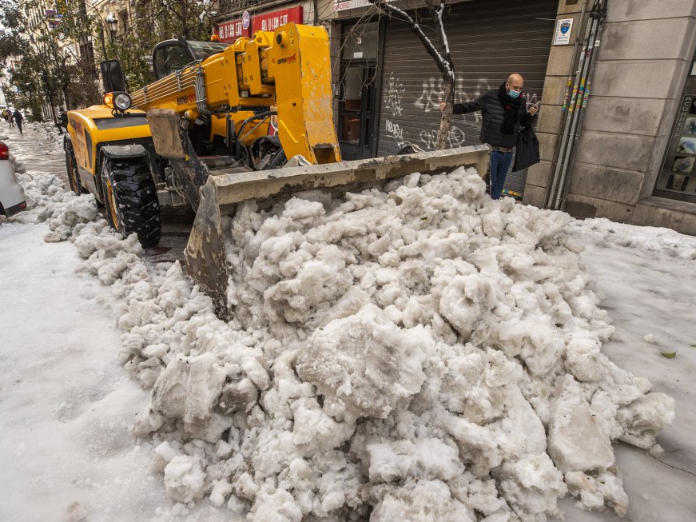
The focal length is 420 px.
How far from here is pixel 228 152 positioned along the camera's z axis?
546cm

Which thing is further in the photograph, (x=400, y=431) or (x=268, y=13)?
(x=268, y=13)

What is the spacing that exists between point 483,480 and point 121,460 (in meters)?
1.76

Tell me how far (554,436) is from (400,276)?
125cm

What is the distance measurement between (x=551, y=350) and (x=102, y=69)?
5.99 m

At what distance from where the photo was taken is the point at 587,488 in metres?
1.93

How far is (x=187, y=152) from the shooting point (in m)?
3.93

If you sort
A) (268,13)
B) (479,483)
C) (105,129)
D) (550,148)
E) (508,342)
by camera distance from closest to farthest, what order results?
1. (479,483)
2. (508,342)
3. (105,129)
4. (550,148)
5. (268,13)

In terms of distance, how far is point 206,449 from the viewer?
6.98 ft

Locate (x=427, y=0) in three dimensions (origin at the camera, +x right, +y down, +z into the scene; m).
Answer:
(1.13, -3.71, 5.96)

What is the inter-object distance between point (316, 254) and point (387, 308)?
0.57 meters

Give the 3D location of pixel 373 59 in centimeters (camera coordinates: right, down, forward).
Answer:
(61, -474, 987)

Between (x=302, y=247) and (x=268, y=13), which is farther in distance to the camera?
(x=268, y=13)

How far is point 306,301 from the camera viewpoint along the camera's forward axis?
8.25ft

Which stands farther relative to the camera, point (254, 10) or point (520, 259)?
point (254, 10)

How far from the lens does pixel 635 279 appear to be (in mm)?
4307

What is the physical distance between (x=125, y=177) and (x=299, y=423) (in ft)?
12.0

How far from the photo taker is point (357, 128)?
10661 millimetres

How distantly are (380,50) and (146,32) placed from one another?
8.87m

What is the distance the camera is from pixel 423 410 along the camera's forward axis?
2135 mm

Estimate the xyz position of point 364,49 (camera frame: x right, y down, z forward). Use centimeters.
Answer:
(41, -504, 1004)

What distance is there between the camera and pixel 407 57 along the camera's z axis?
29.6 feet

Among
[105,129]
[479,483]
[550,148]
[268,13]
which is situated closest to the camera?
[479,483]
